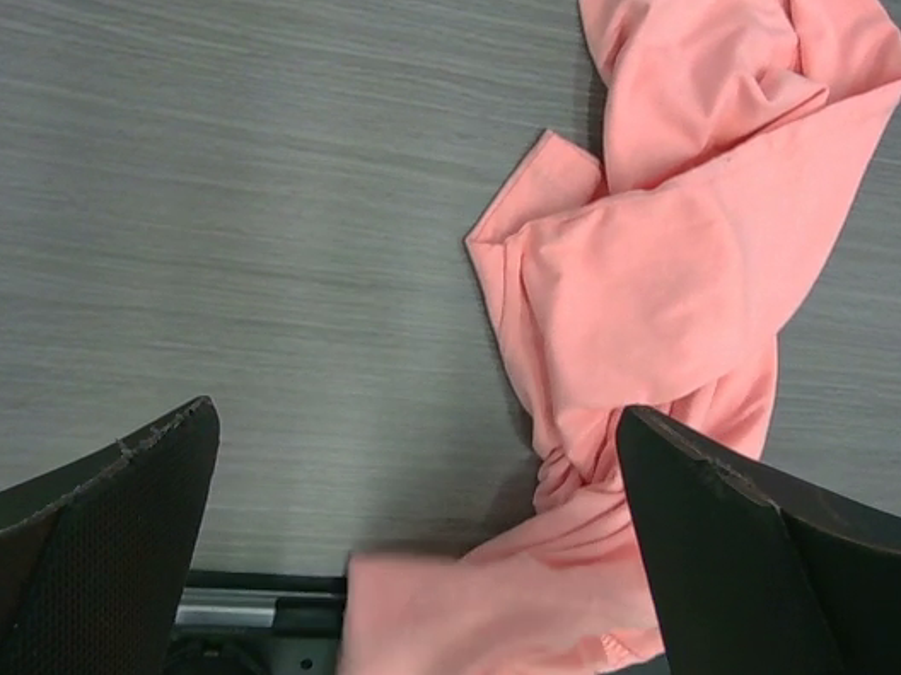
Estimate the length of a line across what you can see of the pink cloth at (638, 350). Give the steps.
Physical size ≈ 17.3 cm
Endpoints: (484, 289), (771, 404)
Size in the image = √((771 − 484)² + (404 − 289)²) = 309 px
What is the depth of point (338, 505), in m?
0.363
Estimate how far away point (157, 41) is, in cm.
31.9
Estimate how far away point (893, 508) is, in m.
0.438
